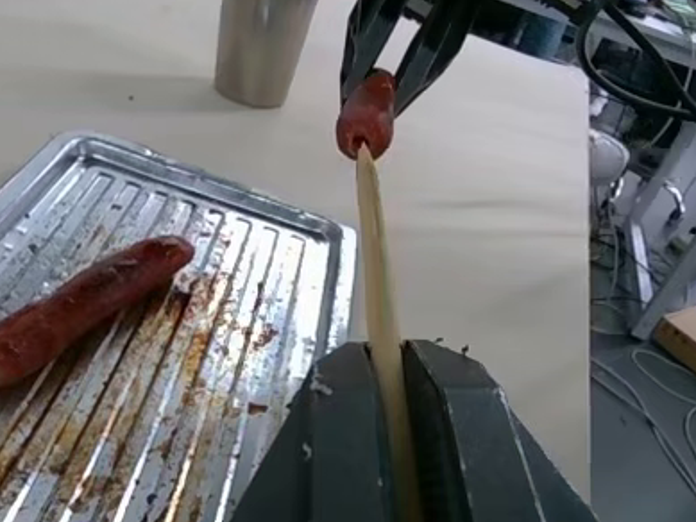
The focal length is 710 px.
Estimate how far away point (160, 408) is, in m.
0.215
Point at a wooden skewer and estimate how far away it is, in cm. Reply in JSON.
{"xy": [376, 311], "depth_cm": 10.4}
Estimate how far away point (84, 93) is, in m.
0.386
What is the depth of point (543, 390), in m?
0.286
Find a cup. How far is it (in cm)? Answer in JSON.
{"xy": [263, 20], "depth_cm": 41.6}
